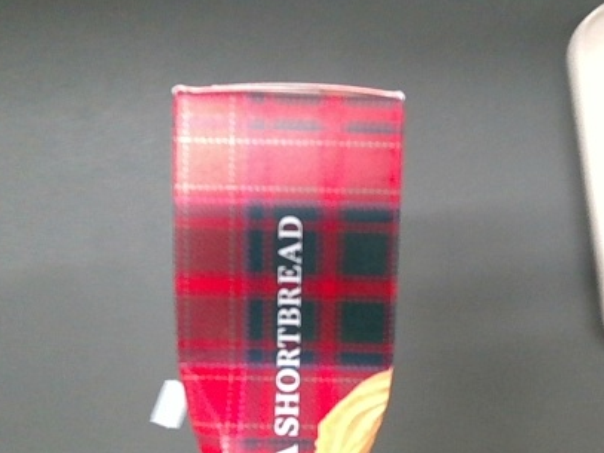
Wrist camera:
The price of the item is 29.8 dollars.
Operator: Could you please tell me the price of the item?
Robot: The price of the item is 29.8 dollars.
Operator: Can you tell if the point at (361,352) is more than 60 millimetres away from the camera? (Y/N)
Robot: Y.
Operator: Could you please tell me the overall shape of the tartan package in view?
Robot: Roughly rectangular
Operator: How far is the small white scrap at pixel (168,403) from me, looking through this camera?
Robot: 446 millimetres.
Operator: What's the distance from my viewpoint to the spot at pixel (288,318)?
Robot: 102 millimetres.
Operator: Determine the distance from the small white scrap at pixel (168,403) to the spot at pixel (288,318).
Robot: 379 millimetres.
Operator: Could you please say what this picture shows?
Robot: The picture shows a red tartan package of shortbread against a plain dark grey surface.
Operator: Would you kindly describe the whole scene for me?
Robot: A shortbread package with a red and dark tartan pattern and white lettering is set against a dark grey surface. A small whitish piece shows beside its lower left side, and part of a pale object with a rounded corner is visible at the right edge.
